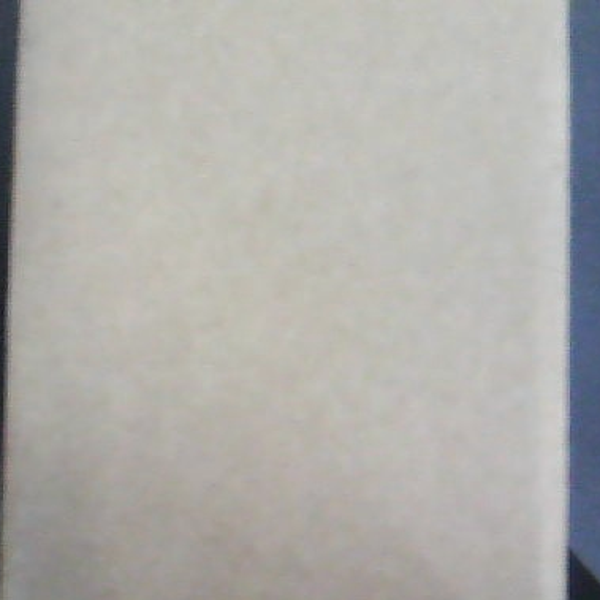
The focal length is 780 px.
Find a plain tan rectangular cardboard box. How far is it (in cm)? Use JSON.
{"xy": [284, 537], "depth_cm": 7.7}
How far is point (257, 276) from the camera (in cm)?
7.9
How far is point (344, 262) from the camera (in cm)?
7.9
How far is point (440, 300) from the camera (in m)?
0.078
